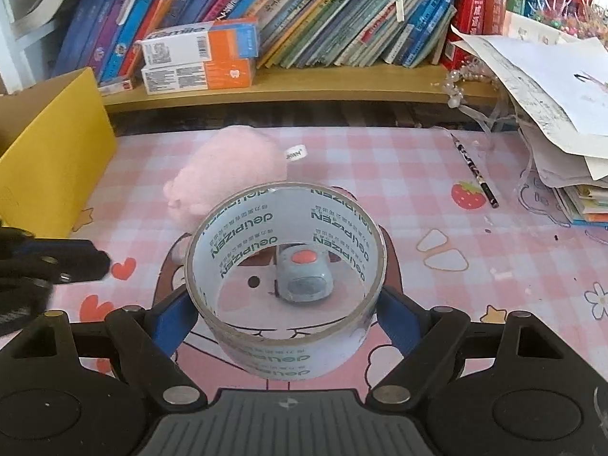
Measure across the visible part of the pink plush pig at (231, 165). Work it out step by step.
Real span ~ 10.1 cm
Edges: (168, 202), (274, 142)
Span in pixels = sqrt((274 - 168)**2 + (202 - 142)**2) = 122 px
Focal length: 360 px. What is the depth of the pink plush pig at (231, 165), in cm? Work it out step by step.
Distance from the camera = focal length * real span / span in pixels = 360 * 10.1 / 122 = 29.8 cm
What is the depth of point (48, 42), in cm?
44.5
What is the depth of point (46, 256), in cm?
15.6
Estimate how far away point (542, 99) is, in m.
0.22
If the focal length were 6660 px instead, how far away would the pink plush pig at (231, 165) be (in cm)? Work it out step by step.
Distance from the camera = focal length * real span / span in pixels = 6660 * 10.1 / 122 = 551.4 cm
